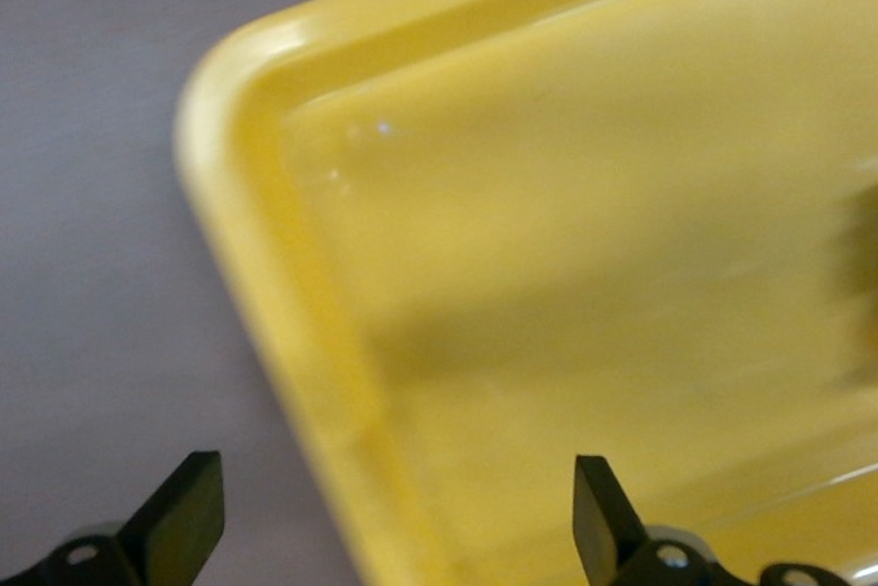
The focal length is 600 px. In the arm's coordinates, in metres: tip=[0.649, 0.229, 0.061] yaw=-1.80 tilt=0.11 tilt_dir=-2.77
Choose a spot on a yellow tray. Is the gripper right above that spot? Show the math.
Yellow tray: at (302, 373)
Going straight down, the gripper lands at: (403, 374)
Error right in the picture ≈ -0.033 m
Error up in the picture ≈ 0.014 m
Picture right, in the arm's axes = (cos(yaw), sin(yaw)) = (cos(-1.80), sin(-1.80)) = (-0.227, -0.974)
Picture up, in the arm's axes = (-sin(yaw), cos(yaw)) = (0.974, -0.227)
Move = error right × picture right + error up × picture up = -0.033 × (-0.227, -0.974) + 0.014 × (0.974, -0.227) = (0.021, 0.029) m
Goal = tip + move = (0.649, 0.229) + (0.021, 0.029) = (0.670, 0.258) m
Distance to move = √(0.021² + 0.029²) = 0.036 m
Lined up (within 0.02 m)? 0.036 ≥ 0.02, so no
